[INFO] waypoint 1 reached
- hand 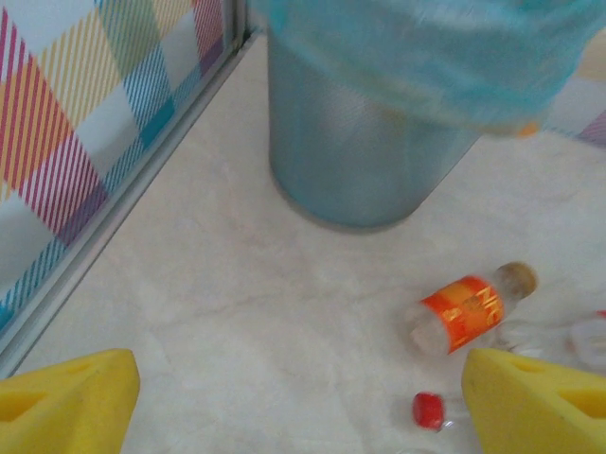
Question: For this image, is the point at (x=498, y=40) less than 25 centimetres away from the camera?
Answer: Yes.

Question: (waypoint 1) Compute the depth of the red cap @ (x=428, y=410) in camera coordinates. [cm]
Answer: 32.1

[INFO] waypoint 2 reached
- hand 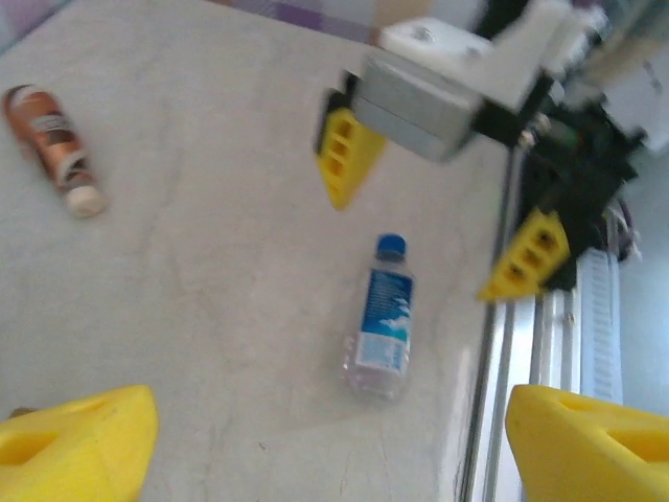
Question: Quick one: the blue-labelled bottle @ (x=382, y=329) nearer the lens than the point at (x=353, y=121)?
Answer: No.

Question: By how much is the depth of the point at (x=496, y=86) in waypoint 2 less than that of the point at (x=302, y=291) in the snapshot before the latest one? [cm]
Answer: 28.6

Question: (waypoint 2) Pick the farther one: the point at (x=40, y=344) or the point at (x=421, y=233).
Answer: point at (x=421, y=233)

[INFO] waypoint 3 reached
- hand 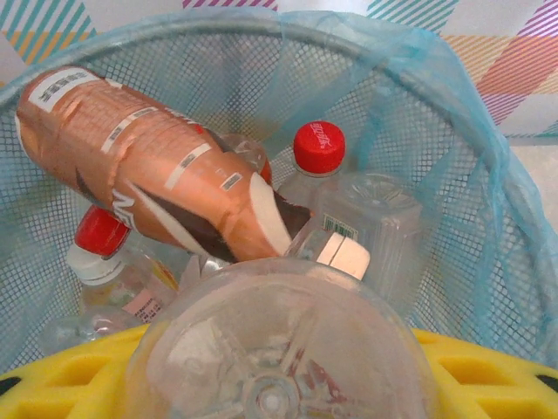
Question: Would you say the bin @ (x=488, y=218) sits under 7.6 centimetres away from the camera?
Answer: No.

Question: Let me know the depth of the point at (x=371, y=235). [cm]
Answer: 18.3

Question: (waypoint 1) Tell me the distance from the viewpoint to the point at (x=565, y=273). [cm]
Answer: 45.7

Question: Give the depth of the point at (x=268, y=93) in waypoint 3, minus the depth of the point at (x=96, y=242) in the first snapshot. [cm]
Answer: -19.4

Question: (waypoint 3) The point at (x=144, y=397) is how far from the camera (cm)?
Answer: 5.7

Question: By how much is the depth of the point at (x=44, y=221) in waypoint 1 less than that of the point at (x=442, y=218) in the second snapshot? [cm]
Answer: 8.8

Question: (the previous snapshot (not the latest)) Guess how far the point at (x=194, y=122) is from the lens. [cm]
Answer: 53.0

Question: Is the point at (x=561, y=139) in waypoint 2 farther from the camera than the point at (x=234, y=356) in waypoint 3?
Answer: Yes.

